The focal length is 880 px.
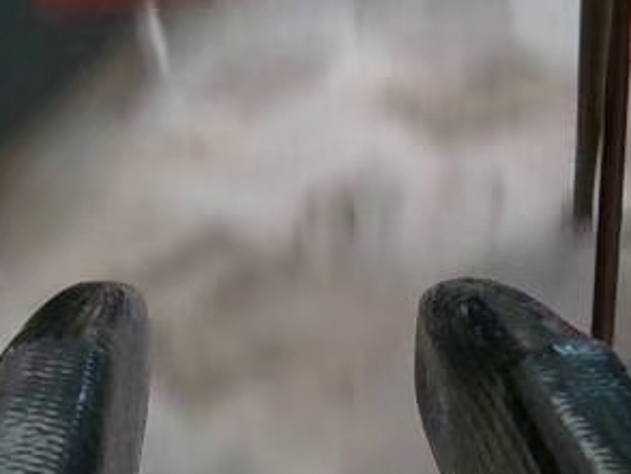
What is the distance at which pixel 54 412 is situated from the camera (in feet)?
0.211

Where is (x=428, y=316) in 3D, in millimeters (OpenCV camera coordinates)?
(13, 9, 101)

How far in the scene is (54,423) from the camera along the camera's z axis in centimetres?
6.3

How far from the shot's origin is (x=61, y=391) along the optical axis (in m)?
0.067

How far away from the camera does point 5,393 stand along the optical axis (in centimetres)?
6.7

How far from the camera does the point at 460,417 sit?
8.9 cm

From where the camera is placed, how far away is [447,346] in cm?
9.2

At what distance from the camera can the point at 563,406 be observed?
0.229 ft

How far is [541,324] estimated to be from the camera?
0.082 m

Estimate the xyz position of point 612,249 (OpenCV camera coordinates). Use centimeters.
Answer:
(27.3, 1.2, 83.7)

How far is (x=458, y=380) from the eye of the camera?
0.089 m
